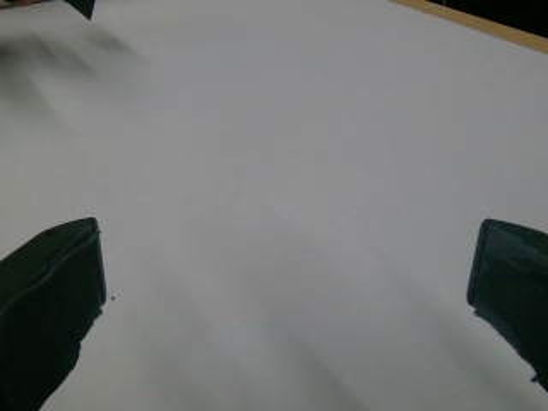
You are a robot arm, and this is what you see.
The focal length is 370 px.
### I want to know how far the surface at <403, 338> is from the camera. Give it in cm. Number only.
13.5

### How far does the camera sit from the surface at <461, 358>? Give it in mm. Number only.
131

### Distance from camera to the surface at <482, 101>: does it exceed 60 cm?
Nope

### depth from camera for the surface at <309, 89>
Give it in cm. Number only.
25.4

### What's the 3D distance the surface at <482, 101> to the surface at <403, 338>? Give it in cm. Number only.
19.6

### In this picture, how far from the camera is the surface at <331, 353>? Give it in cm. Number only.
12.8

